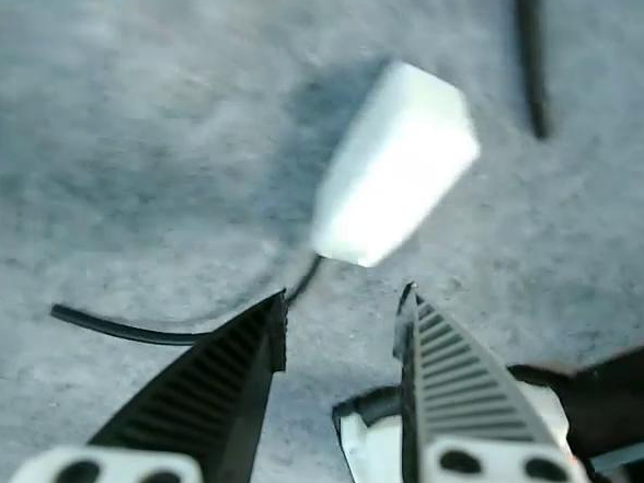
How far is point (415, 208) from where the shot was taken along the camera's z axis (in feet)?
0.575

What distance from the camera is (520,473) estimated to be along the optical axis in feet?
0.237

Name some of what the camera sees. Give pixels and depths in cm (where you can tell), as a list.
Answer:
- grey table (96, 110): 17.5 cm
- thin black cord (129, 329)

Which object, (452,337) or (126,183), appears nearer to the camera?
(452,337)

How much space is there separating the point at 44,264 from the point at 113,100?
79 millimetres

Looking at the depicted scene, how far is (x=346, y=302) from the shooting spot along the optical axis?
0.228 m

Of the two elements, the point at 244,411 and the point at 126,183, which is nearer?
the point at 244,411

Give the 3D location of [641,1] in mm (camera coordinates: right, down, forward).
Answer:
(108, -81, 168)

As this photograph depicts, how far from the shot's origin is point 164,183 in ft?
0.627

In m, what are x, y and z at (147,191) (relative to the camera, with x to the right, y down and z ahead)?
(-0.068, -0.020, 0.192)

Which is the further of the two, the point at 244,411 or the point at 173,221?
the point at 173,221

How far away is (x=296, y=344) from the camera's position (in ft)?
0.786

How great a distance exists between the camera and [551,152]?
196 mm

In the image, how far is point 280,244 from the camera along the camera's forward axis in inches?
8.21

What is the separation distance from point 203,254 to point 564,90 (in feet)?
0.504

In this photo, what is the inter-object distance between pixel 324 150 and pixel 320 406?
146 mm

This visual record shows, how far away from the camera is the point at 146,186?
7.53 inches

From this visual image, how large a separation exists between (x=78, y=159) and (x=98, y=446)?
0.437 feet
